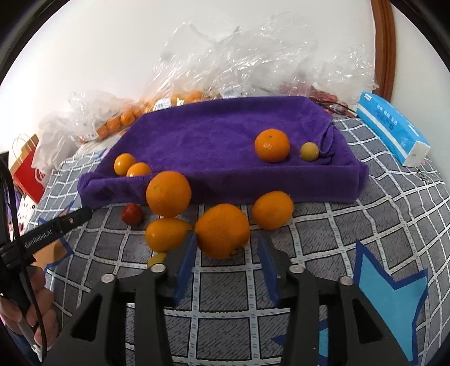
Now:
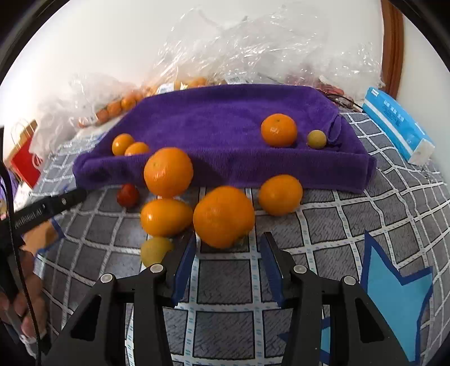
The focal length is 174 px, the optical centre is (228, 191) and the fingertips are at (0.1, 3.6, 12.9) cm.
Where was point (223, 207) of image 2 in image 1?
[220, 221]
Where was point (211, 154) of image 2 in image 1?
[208, 174]
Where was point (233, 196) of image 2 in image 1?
[229, 212]
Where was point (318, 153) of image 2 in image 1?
[308, 169]
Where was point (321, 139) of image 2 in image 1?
[313, 151]
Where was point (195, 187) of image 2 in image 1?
[195, 205]
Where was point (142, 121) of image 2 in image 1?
[141, 138]
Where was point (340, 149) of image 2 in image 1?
[332, 160]
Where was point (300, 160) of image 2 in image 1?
[291, 176]
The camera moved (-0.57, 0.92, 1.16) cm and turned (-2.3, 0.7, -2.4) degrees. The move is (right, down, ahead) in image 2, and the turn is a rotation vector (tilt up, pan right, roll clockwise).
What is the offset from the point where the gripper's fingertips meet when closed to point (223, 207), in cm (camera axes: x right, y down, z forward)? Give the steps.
Match in image 1: (220, 221)
Lens distortion: too large to triangulate
Estimated depth ≈ 10.6 cm
Right of the camera = (x − centre x) × depth ÷ focal length = (223 − 228) × 10.6 ÷ 174 = -0.3 cm
Down from the camera = (y − centre y) × depth ÷ focal length = (207 − 191) × 10.6 ÷ 174 = 1.0 cm
Offset = (right, down, depth) − fingertips = (-0.3, 1.0, 10.6) − (0.1, 3.6, 12.9) = (-0.4, -2.6, -2.3) cm
Would closing now pinch that exact spot? no
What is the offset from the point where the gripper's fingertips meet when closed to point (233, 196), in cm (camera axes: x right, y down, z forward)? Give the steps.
Match in image 1: (229, 212)
Lens distortion: small
With the camera's turn undone = (229, 212) rotated by (2.3, -0.7, 2.4) degrees = (226, 205)
Parallax in y = 205 − 196 = 9 px, too small to triangulate
Estimated depth ≈ 11.1 cm
Right of the camera = (x − centre x) × depth ÷ focal length = (233 − 228) × 11.1 ÷ 174 = 0.3 cm
Down from the camera = (y − centre y) × depth ÷ focal length = (196 − 191) × 11.1 ÷ 174 = 0.3 cm
Offset = (right, down, depth) − fingertips = (0.3, 0.3, 11.1) − (0.1, 3.6, 12.9) = (0.2, -3.3, -1.8) cm
Would closing now pinch that exact spot? no
